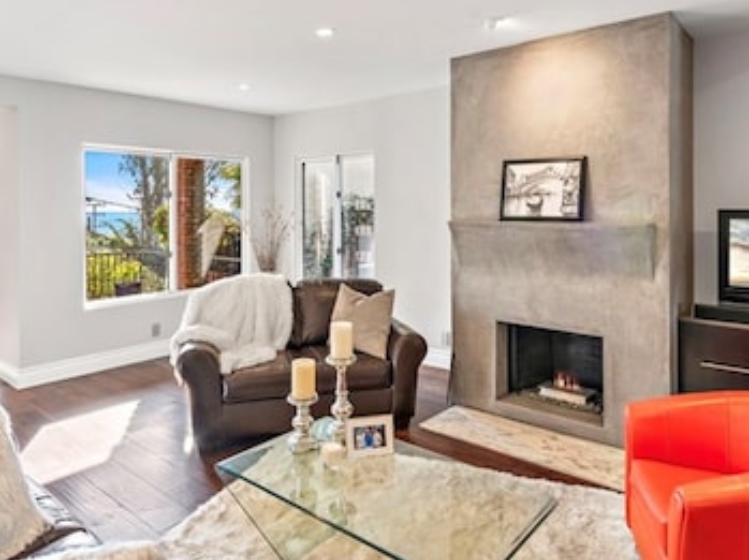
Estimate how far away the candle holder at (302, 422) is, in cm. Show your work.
Edges: (302, 398), (303, 453)
True size: about 24.4 cm
Size in the image = sqrt((303 - 302)^2 + (453 - 398)^2) = 55 px
Focal length: about 560 px
Depth = focal length * true size / size in the image = 560 * 24.4 / 55 = 248.4 cm
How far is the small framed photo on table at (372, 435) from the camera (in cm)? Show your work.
Edges: (344, 435), (395, 435)
True size: about 22.2 cm
Size in the image = 395 - 344 = 51 px
Depth = focal length * true size / size in the image = 560 * 22.2 / 51 = 243.8 cm
